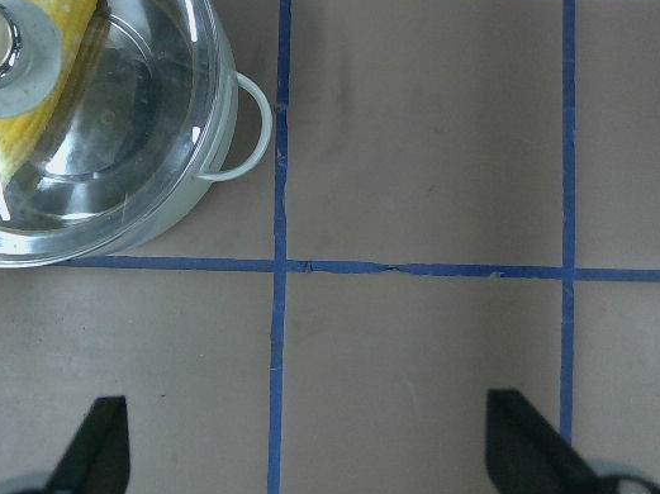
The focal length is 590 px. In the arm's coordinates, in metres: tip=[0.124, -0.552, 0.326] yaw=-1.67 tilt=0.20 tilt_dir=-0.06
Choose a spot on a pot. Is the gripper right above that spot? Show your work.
Pot: at (47, 79)
Going straight down, the gripper lands at: (282, 302)
Gap right in the picture ≈ -0.129 m
Gap up in the picture ≈ 0.139 m
Picture right, in the arm's axes = (cos(yaw), sin(yaw)) = (cos(-1.67), sin(-1.67)) = (-0.099, -0.995)
Picture up, in the arm's axes = (-sin(yaw), cos(yaw)) = (0.995, -0.099)
Move = gap right × picture right + gap up × picture up = -0.129 × (-0.099, -0.995) + 0.139 × (0.995, -0.099) = (0.151, 0.115) m
Target = tip + move = (0.124, -0.552) + (0.151, 0.115) = (0.275, -0.437) m
Distance to move = √(0.151² + 0.115²) = 0.190 m
Lined up (within 0.02 m)? 0.190 ≥ 0.02, so no
